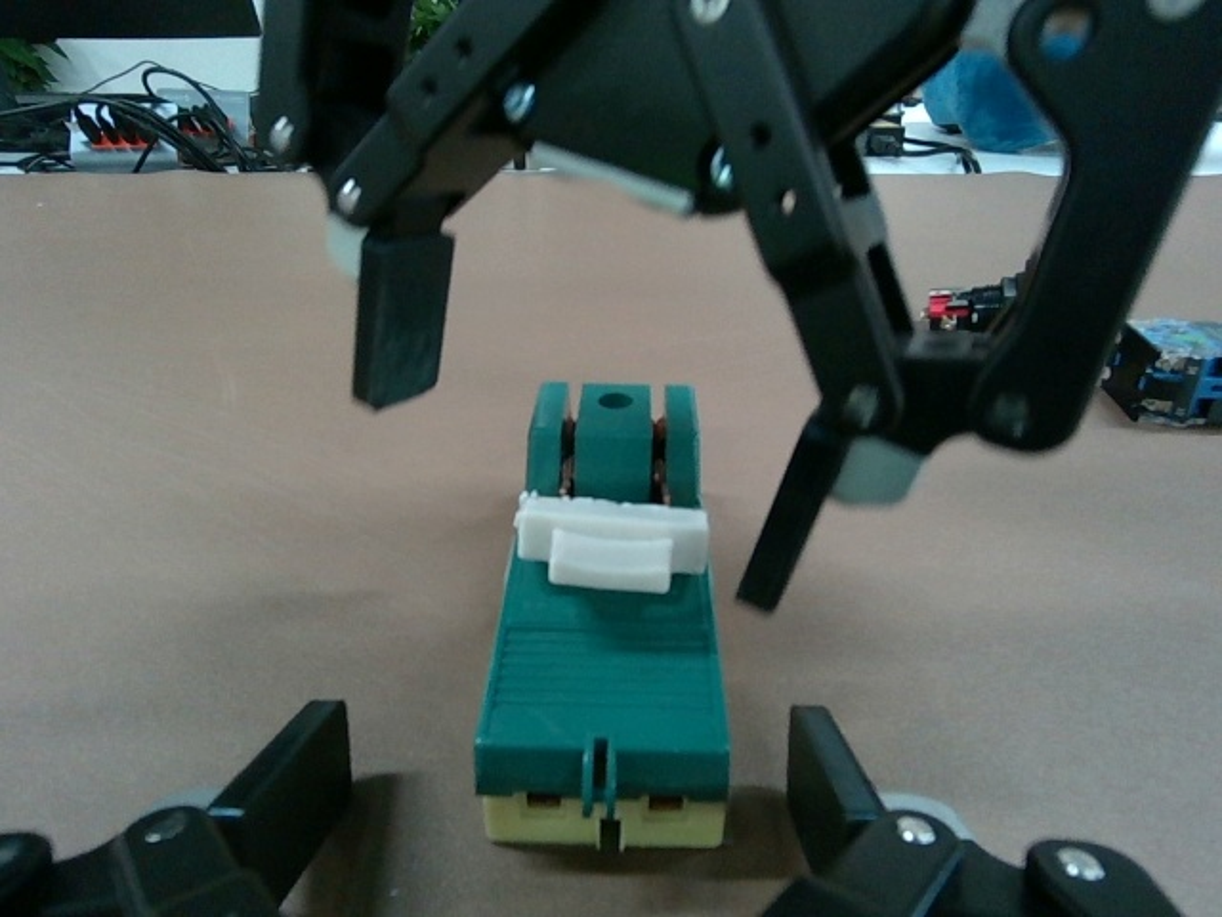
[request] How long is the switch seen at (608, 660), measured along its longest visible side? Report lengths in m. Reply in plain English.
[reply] A ruler laid along the switch seen at (608, 660) would read about 0.109 meters.
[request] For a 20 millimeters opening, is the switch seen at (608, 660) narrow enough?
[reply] Nope
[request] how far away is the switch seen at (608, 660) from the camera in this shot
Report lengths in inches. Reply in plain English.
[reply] The z-distance from the camera to the switch seen at (608, 660) is 5.5 inches.
